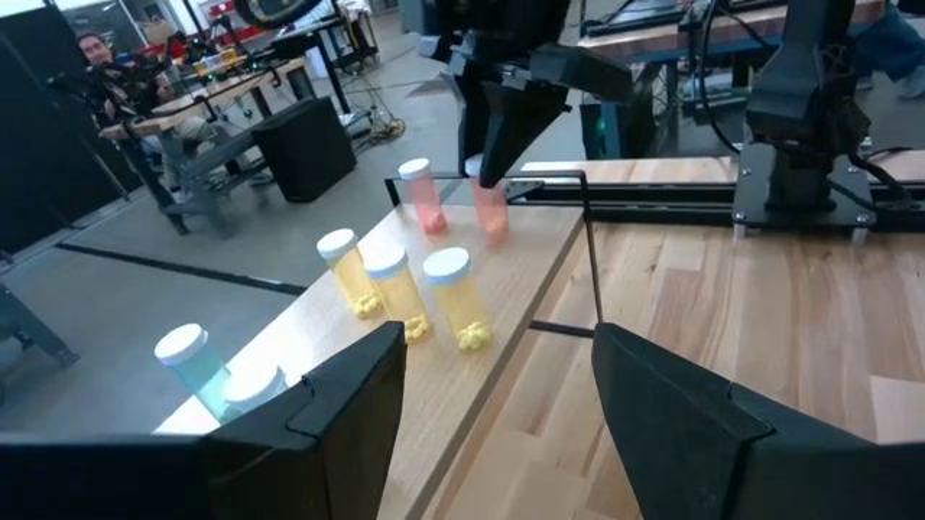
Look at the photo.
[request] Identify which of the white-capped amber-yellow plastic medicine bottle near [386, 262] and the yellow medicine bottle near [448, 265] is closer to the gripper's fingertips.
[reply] the yellow medicine bottle
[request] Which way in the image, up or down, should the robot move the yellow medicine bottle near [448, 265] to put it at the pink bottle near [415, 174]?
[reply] up
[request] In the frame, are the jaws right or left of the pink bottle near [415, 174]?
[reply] right
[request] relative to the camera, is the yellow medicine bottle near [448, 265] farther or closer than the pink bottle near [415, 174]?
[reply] closer
